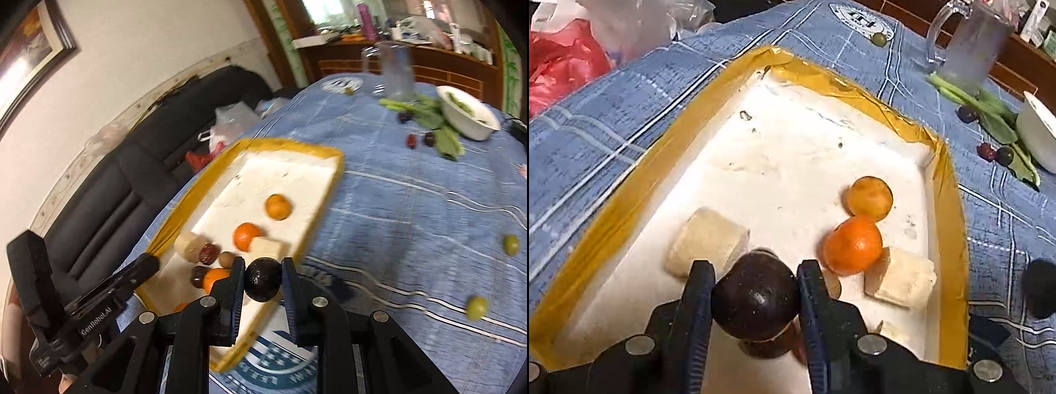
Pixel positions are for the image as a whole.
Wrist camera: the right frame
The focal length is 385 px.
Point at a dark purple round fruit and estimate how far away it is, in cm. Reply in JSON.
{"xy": [755, 302], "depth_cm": 10.6}
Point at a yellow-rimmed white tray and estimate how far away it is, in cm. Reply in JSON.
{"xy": [809, 138], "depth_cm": 31.5}
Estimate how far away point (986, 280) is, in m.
0.247
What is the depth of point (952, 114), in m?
0.471
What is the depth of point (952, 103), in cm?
50.1
